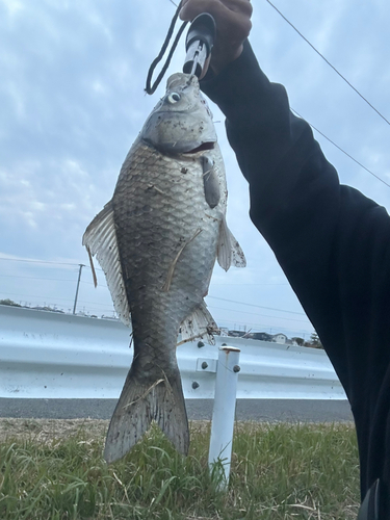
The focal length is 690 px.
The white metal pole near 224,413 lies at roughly 11.7 feet from the camera.
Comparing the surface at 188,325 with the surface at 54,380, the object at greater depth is the surface at 54,380.
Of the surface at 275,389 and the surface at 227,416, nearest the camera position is the surface at 227,416.
